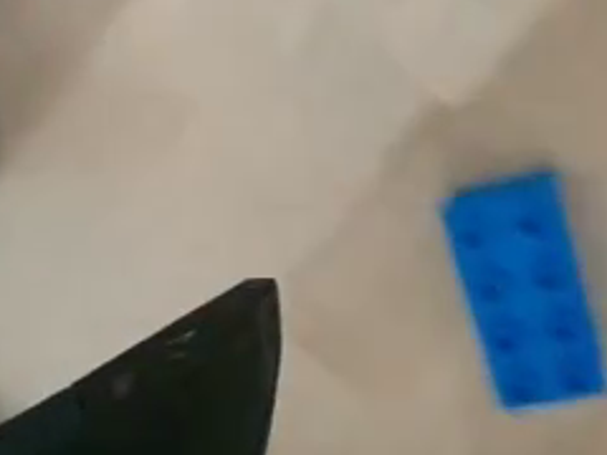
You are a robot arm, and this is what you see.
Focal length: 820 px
Edge to edge, the blue block near 527,291 spans 0.032 metres.
The longest measurement of the blue block near 527,291 is around 0.066 metres.
The depth of the blue block near 527,291 is 0.224 metres.
